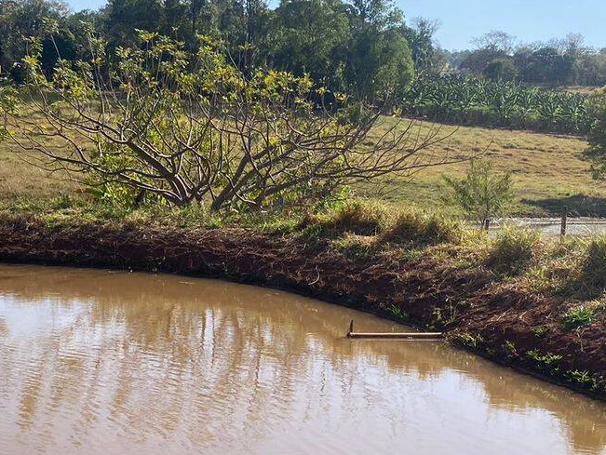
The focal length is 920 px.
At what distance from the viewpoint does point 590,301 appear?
1243 cm

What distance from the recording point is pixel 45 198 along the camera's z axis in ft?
78.6

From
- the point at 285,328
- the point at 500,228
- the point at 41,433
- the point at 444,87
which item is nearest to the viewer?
the point at 41,433

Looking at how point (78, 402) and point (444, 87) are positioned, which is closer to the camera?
point (78, 402)

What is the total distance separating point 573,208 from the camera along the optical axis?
33781 mm

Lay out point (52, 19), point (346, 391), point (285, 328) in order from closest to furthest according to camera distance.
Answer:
point (346, 391) → point (285, 328) → point (52, 19)

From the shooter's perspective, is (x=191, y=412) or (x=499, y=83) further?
(x=499, y=83)

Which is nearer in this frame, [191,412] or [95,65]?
[191,412]

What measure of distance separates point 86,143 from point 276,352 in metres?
18.5

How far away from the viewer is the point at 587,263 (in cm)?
1299

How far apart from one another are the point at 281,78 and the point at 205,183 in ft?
9.11

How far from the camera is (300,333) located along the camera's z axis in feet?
44.4

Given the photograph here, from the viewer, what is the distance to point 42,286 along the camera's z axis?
53.0 feet

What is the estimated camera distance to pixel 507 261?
14427 mm

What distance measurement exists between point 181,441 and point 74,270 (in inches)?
392

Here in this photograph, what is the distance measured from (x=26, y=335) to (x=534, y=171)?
30.9 metres

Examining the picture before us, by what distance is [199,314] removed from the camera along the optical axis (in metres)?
14.5

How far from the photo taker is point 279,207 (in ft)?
66.3

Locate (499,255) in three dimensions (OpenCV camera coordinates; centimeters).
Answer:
(309, 46, 1453)

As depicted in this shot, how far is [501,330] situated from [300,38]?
35083 millimetres

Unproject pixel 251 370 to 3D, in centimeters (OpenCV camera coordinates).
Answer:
(-64, 178, 1130)

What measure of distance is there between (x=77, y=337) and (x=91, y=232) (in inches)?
243

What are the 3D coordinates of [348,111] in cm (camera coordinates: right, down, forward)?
(102, -256, 2100)
